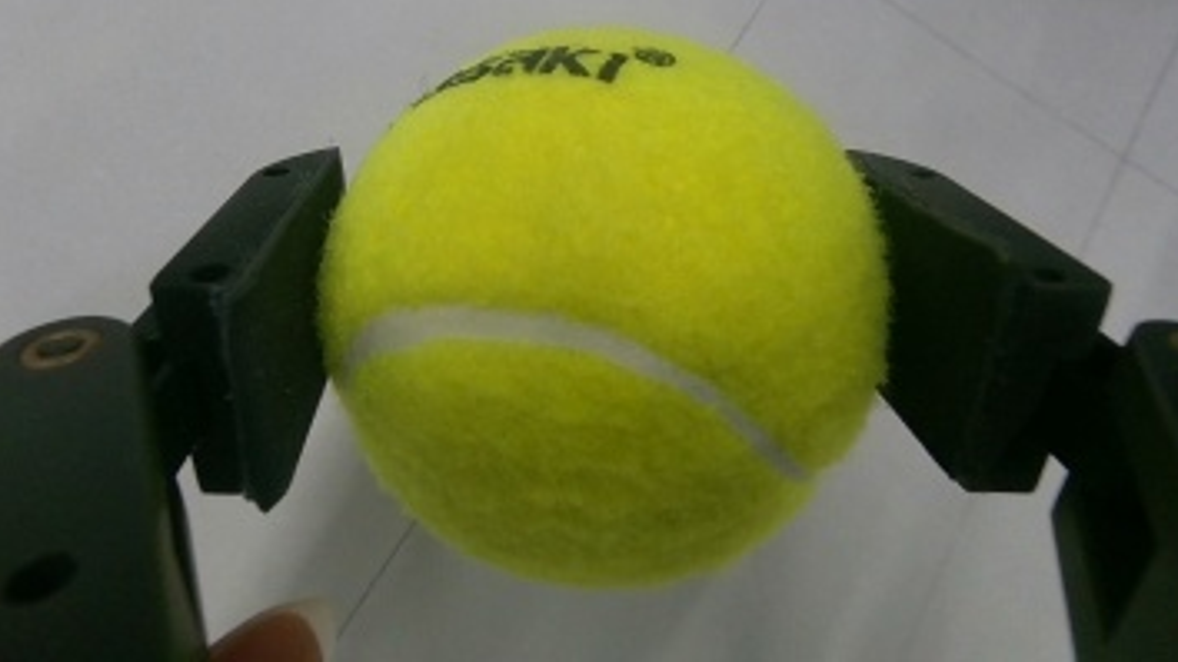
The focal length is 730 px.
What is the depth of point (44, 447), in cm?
6.0
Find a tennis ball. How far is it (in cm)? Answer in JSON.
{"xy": [603, 271], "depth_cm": 7.1}
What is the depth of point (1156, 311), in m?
0.166
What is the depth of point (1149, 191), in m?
0.173
